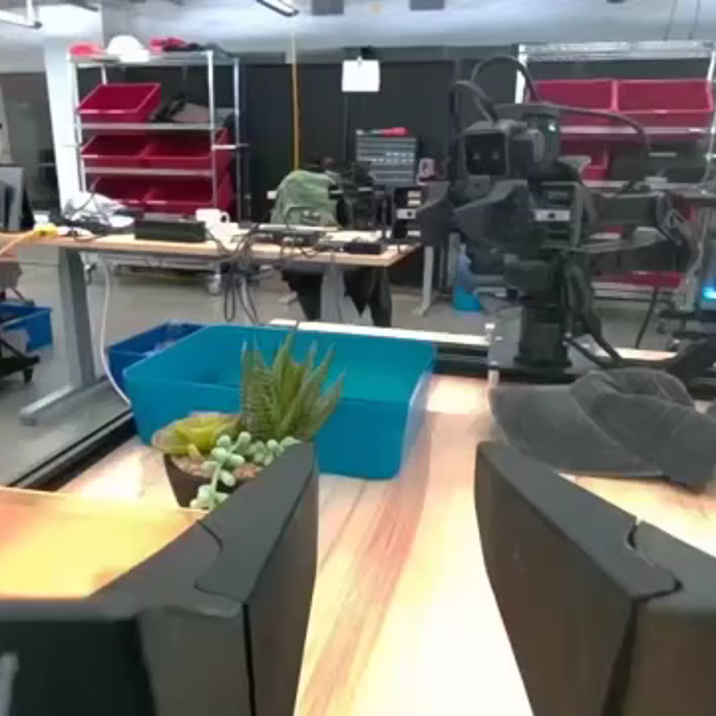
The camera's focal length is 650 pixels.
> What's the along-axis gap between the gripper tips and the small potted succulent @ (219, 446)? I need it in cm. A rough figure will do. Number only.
27
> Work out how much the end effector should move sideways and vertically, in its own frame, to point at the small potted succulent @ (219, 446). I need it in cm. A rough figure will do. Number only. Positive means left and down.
(9, 13)
